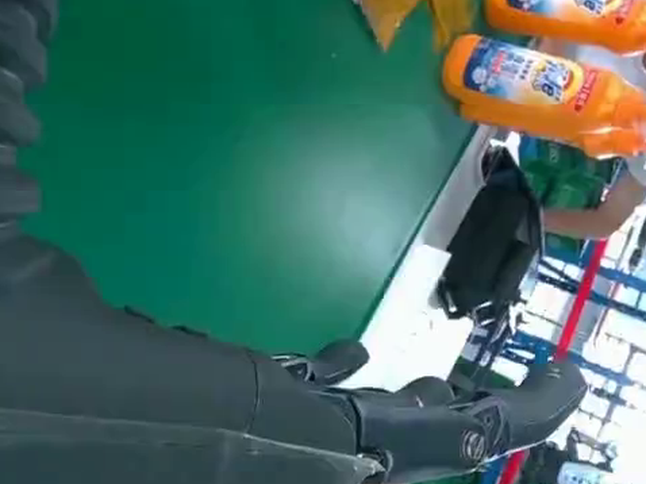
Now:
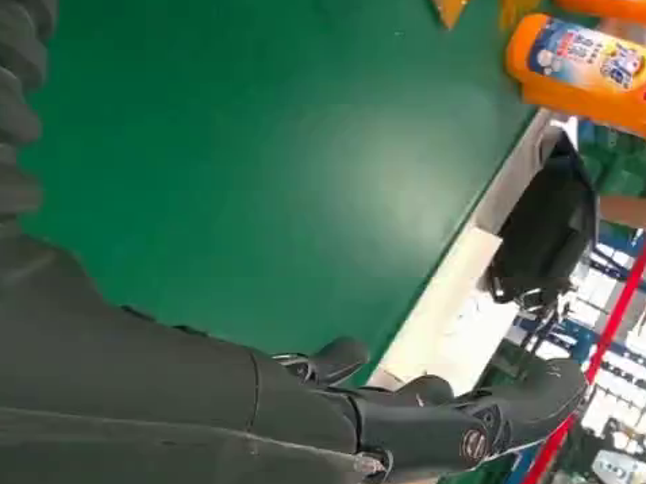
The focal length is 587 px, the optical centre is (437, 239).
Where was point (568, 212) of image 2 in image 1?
[513, 225]
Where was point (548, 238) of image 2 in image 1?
[495, 251]
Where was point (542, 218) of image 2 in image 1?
[489, 231]
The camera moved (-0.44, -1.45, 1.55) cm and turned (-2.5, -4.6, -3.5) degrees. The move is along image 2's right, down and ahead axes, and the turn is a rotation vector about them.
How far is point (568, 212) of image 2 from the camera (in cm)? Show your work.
In image 1: (513, 225)
Lens distortion: small
Corrected for the turn = (513, 225) rotated by (2.5, 4.6, 3.5) degrees = (563, 205)
Shift in y = 205 − 212 = -7 px, too small to triangulate
Depth by eye ≈ 100.6 cm
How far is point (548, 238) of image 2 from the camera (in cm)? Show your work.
In image 1: (495, 251)
Lens distortion: small
Corrected for the turn = (495, 251) rotated by (2.5, 4.6, 3.5) degrees = (543, 230)
Shift in y = 230 − 238 = -8 px, too small to triangulate
Depth by eye ≈ 99.5 cm
